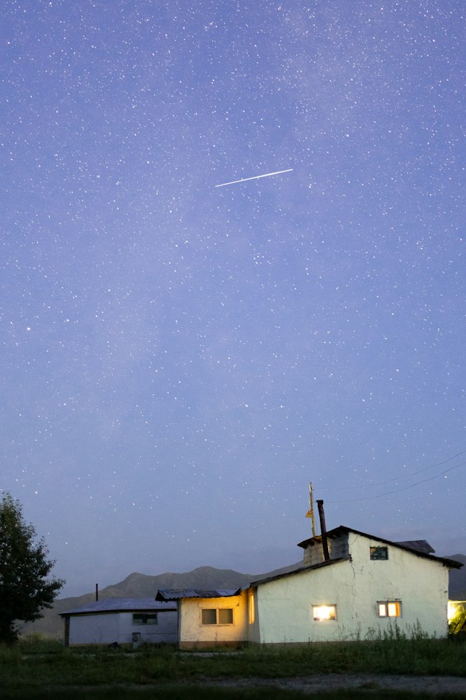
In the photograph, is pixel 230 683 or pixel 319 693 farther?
pixel 230 683

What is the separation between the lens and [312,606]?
39827mm

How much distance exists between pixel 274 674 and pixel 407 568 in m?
19.5

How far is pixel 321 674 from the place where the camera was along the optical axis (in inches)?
905

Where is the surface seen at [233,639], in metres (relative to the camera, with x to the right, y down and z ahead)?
(0.04, 14.54, 44.60)

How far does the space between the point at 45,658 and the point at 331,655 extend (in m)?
10.5

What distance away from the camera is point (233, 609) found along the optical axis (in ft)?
149

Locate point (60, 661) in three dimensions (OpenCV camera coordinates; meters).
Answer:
(-5.78, 10.39, 29.76)

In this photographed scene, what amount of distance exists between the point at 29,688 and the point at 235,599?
28023mm

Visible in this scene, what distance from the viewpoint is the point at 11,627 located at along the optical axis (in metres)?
52.2

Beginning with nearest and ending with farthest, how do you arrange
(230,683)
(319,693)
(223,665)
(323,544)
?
1. (319,693)
2. (230,683)
3. (223,665)
4. (323,544)

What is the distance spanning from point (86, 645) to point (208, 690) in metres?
42.7

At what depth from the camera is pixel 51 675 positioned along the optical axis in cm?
2177

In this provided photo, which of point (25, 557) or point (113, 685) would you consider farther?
point (25, 557)

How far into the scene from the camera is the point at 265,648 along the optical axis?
36.7m

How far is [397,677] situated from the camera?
21957 millimetres

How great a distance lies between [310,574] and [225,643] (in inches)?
286

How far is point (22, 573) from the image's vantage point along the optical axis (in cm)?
5191

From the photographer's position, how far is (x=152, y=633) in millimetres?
57112

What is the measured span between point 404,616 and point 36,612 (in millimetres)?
23113

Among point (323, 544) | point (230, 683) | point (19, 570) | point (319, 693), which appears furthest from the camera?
point (19, 570)

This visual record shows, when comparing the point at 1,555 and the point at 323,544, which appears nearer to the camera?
the point at 323,544

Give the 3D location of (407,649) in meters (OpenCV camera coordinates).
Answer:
(5.75, 9.86, 29.20)
